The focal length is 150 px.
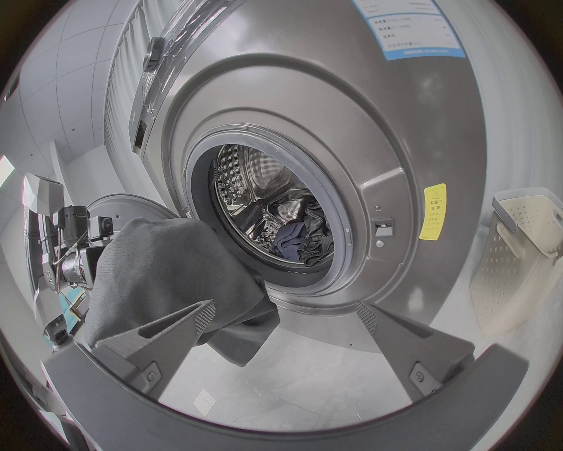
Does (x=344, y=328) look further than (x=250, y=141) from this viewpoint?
Yes

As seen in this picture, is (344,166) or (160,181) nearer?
(344,166)

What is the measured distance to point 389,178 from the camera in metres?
0.112

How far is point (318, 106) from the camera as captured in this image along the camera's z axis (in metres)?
0.106

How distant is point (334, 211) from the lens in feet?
0.510

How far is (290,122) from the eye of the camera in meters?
0.127

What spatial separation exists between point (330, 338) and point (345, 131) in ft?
1.687

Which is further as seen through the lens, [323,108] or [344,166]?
[344,166]

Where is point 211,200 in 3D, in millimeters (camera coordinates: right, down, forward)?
(-163, -56, 332)

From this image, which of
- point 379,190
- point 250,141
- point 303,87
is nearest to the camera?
point 303,87

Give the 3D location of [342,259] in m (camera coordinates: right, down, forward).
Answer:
(0.080, 0.046, 0.191)

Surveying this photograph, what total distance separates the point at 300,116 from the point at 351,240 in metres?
0.140

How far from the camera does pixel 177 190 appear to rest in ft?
1.022

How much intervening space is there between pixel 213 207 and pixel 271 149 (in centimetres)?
25.0

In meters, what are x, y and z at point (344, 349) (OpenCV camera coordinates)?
(0.203, 0.405, 0.387)

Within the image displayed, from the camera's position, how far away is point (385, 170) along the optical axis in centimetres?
11.1

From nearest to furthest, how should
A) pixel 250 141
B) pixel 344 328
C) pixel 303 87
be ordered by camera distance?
pixel 303 87 → pixel 250 141 → pixel 344 328

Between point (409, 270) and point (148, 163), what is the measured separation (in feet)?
1.899

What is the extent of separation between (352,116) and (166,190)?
0.424 metres

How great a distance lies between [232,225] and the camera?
1.305 ft

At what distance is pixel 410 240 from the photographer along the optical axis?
12.7cm

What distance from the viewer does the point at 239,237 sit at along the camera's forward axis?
0.403 metres

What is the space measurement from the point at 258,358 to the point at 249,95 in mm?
721
